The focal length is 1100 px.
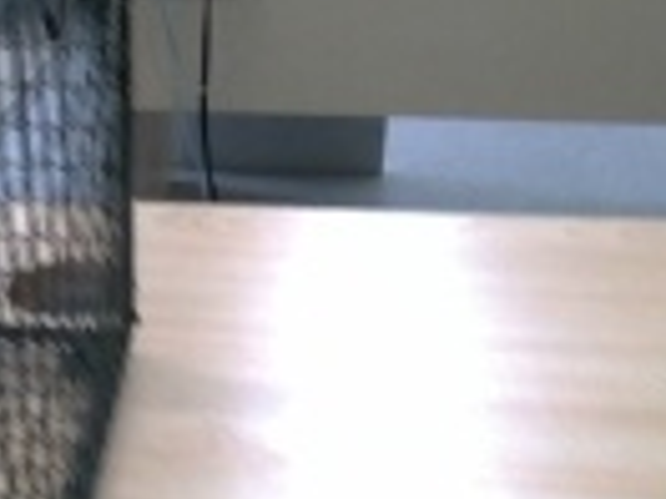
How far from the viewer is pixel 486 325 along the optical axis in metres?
0.408

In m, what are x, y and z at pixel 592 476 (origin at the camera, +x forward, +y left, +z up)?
(0.329, -0.069, -0.063)

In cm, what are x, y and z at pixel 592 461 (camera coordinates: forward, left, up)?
(33.6, -7.0, -6.0)

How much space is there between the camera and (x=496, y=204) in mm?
2238

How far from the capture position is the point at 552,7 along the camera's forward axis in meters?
1.587

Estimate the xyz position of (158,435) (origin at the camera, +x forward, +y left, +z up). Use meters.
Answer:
(0.326, 0.052, -0.056)

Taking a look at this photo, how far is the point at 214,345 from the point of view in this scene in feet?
1.246

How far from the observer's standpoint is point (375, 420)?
1.132 ft

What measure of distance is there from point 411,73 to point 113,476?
1.352m

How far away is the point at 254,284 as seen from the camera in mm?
423

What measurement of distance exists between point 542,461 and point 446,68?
1318mm

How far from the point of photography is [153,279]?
1.386ft

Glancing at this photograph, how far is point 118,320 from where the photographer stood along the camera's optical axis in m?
0.339

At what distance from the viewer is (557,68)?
63.75 inches

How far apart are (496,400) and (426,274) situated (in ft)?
0.296
